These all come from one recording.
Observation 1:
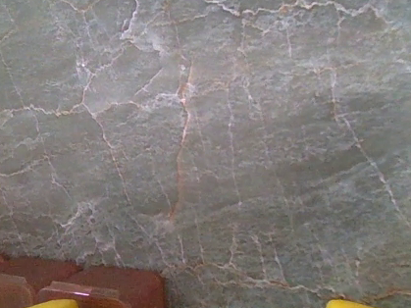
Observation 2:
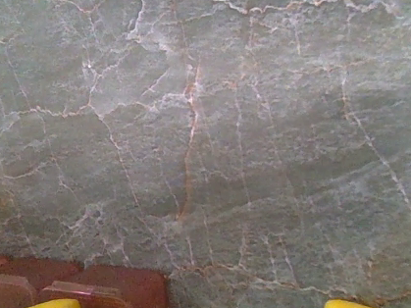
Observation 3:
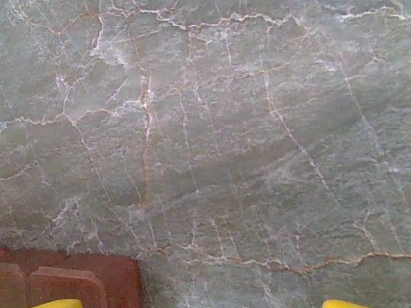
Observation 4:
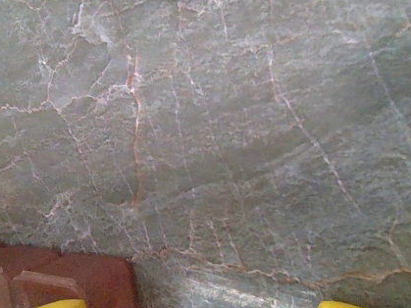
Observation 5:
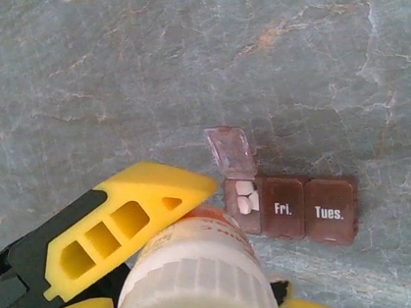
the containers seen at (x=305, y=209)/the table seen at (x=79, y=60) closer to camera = the containers
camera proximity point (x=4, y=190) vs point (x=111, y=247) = point (x=111, y=247)
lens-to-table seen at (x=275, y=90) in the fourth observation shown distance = 88 millimeters
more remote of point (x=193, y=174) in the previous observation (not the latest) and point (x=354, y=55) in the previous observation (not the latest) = point (x=193, y=174) in the previous observation (not the latest)
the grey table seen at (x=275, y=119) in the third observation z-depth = 107 millimeters
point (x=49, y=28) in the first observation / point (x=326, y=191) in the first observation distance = 94 millimeters
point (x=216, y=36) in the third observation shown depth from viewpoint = 112 millimeters
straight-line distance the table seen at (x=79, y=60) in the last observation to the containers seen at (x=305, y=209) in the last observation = 228 millimeters
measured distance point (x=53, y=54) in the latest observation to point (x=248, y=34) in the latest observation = 189 millimeters
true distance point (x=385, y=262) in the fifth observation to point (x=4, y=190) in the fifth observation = 388 millimeters
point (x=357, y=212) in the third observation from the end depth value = 101 millimeters
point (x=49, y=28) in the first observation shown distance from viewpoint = 118 millimeters
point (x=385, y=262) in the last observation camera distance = 237 millimeters
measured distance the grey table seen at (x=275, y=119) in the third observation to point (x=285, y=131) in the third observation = 4 millimeters
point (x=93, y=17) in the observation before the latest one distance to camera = 107 millimeters
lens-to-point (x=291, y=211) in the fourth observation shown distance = 91 millimeters
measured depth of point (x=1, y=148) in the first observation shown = 126 millimeters
